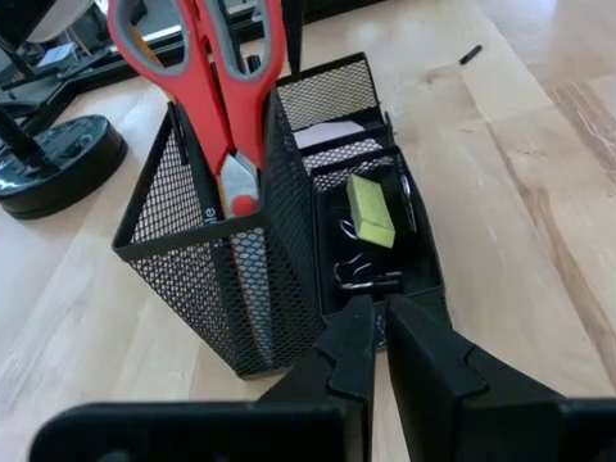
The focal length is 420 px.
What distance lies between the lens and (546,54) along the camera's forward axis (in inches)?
12.24

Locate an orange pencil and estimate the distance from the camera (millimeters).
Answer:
(131,36), 185 millimeters

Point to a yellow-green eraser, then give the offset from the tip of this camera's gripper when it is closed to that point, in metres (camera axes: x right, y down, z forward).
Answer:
[370,211], offset (0.014, -0.030, 0.101)

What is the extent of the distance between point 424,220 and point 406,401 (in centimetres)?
13.3

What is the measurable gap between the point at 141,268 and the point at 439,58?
1.052 feet

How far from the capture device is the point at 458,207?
234 millimetres

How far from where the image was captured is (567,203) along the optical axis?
21.0 centimetres

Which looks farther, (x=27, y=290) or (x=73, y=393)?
(x=27, y=290)

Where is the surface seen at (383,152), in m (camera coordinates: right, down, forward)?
(0.043, -0.045, 0.235)

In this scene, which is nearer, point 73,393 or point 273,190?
point 273,190

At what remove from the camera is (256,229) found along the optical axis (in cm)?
13.8

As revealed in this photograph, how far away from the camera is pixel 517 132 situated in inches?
10.24

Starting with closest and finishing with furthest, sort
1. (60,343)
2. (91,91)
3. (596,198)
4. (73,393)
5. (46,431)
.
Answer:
(46,431) < (596,198) < (73,393) < (60,343) < (91,91)

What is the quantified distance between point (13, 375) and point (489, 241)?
0.946 ft

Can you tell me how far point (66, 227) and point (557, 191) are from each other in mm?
371

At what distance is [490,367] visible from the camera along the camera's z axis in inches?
2.53

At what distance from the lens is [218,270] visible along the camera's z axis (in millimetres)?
150

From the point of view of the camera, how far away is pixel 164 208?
16.8 centimetres

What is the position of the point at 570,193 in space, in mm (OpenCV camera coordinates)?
(142, -21, 214)
